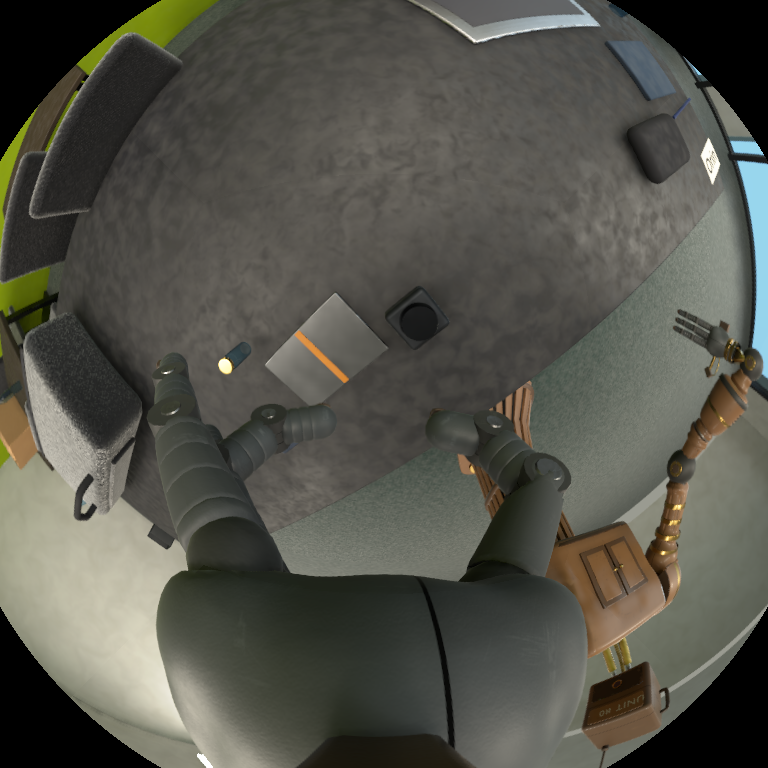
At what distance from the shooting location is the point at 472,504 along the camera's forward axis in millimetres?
1954

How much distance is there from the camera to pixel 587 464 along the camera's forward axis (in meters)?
1.817

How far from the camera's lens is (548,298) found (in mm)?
469

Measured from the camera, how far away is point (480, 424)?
0.108 m

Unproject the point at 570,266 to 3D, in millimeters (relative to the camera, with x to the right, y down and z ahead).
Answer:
(394, -248, 432)

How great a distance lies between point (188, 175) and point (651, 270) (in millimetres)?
1122

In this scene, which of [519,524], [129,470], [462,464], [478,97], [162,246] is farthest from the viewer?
[462,464]

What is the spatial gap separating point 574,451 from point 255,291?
7.522ft

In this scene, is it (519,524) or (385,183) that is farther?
(385,183)

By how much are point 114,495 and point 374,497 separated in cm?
165.9

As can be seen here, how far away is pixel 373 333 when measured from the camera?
498mm

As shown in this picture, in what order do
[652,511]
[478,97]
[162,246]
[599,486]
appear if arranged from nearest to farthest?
[478,97]
[162,246]
[599,486]
[652,511]

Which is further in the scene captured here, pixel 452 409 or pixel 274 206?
pixel 452 409

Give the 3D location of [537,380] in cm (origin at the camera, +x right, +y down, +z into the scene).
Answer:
(90.6, -2.1, 140.3)

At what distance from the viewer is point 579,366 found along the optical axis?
1358 mm

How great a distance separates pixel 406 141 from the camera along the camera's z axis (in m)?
0.331

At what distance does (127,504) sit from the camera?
2.293 metres

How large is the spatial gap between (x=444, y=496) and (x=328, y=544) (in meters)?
1.294

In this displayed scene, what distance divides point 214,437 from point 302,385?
0.439m

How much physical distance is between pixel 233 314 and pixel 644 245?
0.999 meters

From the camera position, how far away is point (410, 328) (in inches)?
17.62

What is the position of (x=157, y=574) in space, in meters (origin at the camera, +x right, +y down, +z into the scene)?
(-3.118, 2.623, 2.045)

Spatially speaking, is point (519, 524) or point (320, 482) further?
point (320, 482)
